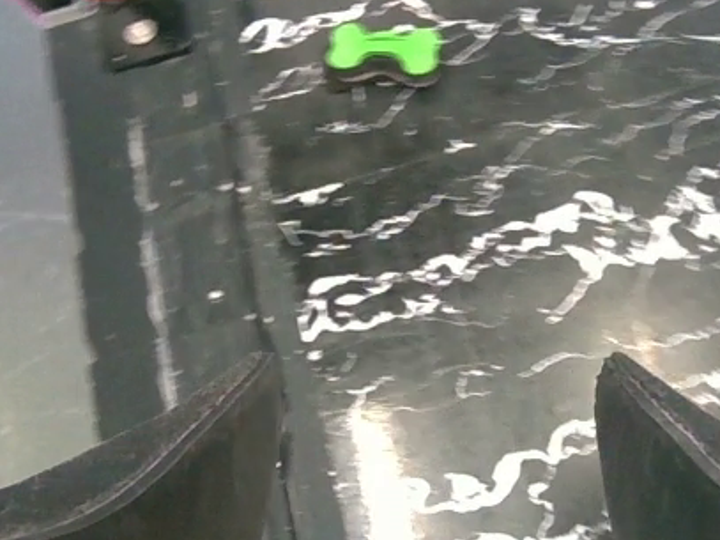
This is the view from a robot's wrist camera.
### Tell me the distance from the camera to the spot at (360, 478). Give it in cm. Round it. Digits only.
48

### Tell me the distance from the camera to the spot at (30, 528). Give it in cm. Round it. Digits only.
7

### Tell me the distance from the camera to the spot at (639, 532). Give it in cm. Round it. Digits only.
11

### Tell me the distance from the camera to the spot at (379, 464). Give it in cm. Round it. Digits only.
48

### Tell me the distance from the camera to the spot at (193, 222). Give it in cm. Round it. Digits only.
56

